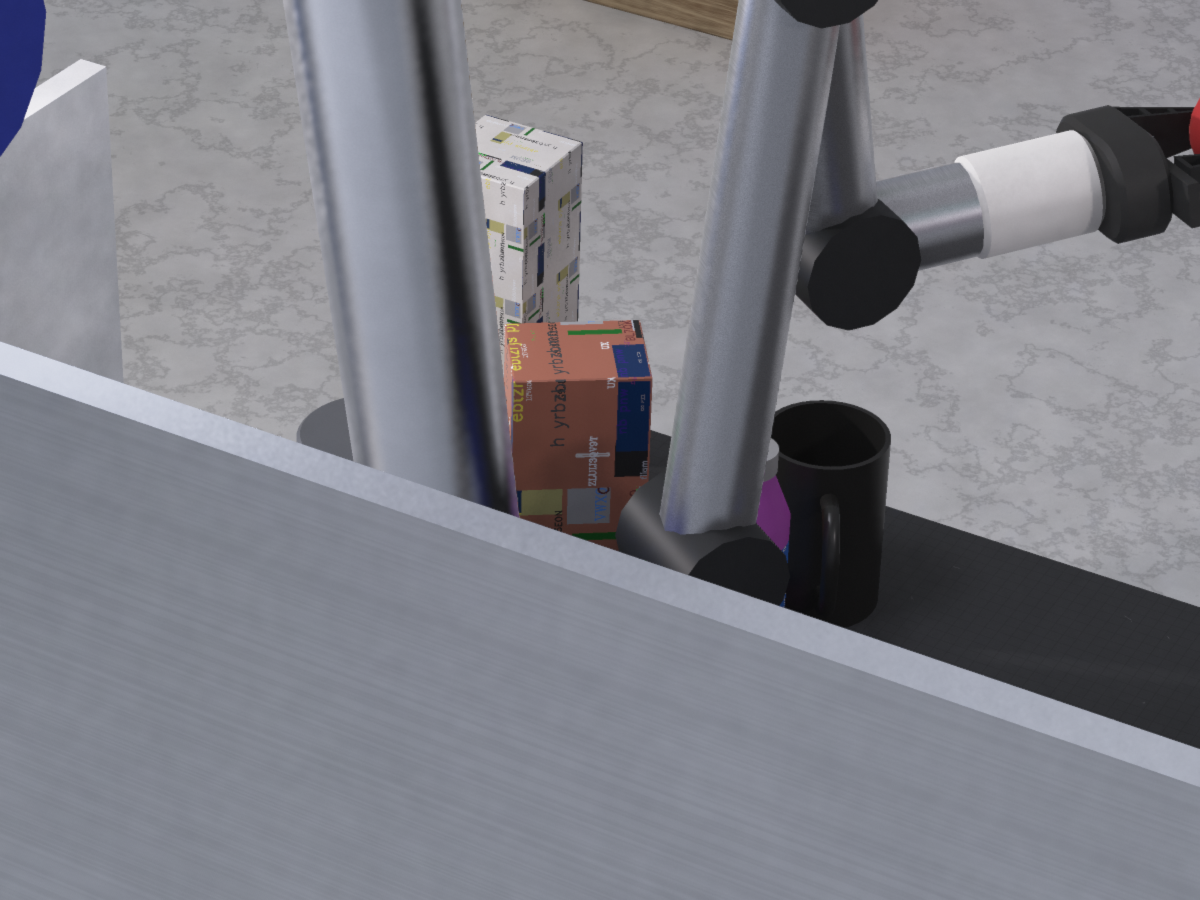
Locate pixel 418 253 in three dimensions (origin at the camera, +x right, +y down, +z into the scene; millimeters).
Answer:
(-79, -85, 1546)

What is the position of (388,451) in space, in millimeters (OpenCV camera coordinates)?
(-96, 1, 1627)

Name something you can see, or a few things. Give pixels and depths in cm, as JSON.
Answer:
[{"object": "box", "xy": [578, 422], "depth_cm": 201.2}]

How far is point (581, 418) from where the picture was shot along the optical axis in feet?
6.596

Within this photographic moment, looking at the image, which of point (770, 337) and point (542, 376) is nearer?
point (770, 337)

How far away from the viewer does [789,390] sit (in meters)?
3.474

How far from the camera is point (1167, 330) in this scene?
3.589 m

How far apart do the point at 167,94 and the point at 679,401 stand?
2.350m

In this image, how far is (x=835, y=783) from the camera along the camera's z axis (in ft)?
4.276

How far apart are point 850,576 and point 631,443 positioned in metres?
0.145

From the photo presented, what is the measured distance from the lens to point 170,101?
3.951 meters

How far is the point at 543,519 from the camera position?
204.5 centimetres

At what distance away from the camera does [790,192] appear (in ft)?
5.346

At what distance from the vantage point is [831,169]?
166.3 cm

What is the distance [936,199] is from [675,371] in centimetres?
178.4

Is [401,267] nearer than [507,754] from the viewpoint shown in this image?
No

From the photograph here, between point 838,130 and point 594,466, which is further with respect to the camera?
point 594,466

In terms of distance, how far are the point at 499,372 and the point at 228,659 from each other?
249 mm
